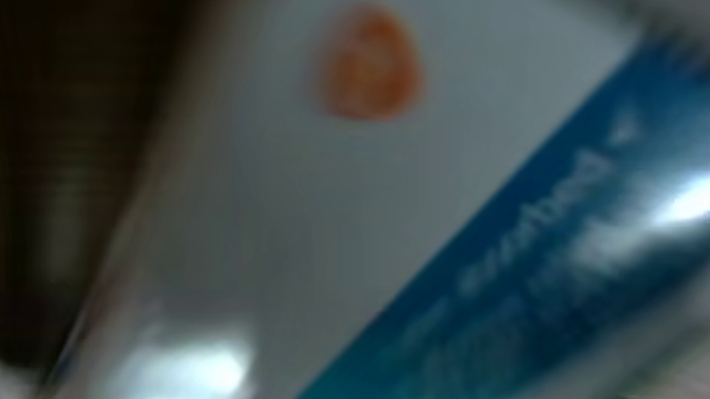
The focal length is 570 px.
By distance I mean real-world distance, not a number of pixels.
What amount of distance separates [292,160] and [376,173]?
1.1cm

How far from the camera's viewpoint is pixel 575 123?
73 mm

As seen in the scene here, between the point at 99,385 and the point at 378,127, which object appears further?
the point at 99,385

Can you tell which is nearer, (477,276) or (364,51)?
(364,51)

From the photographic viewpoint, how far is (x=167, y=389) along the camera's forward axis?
0.096m

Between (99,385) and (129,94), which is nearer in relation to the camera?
(129,94)

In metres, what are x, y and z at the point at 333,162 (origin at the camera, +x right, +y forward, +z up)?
(-0.003, 0.071, 0.005)

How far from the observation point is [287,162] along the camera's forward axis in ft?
0.232

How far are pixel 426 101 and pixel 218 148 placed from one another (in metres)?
0.025

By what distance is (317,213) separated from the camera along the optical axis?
7.6cm

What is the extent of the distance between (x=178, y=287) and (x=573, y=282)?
0.060m

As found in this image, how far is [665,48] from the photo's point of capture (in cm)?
6.9

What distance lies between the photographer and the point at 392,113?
6.8 cm

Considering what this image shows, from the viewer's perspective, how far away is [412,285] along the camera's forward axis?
3.46 inches

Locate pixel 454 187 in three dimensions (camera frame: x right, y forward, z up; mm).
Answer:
(13, 77, 2)

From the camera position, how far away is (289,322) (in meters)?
0.090

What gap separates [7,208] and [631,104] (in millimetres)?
78

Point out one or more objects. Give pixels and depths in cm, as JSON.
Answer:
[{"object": "white-and-blue box", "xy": [424, 206], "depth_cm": 7.8}]
